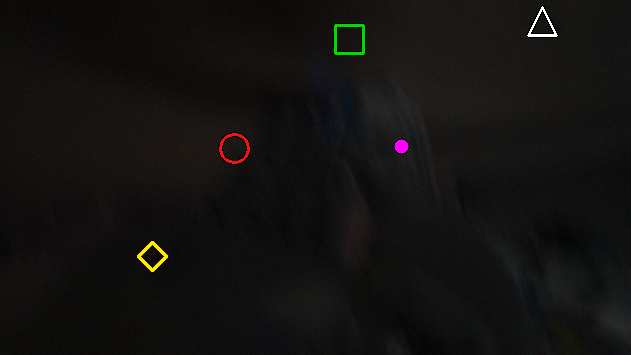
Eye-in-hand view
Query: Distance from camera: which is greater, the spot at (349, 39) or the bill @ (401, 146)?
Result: the bill @ (401, 146)
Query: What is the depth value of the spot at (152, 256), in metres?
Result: 0.060 m
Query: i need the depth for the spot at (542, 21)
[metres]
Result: 0.108 m
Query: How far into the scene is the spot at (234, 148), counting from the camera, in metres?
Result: 0.234 m
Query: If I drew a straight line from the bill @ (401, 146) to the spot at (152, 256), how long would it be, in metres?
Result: 0.136 m
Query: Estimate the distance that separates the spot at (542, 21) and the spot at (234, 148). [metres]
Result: 0.232 m
